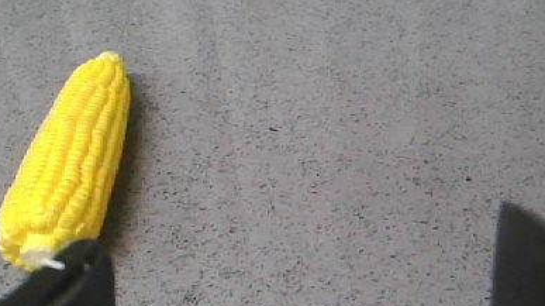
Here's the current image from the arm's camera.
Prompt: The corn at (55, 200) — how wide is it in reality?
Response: Roughly 0.047 m.

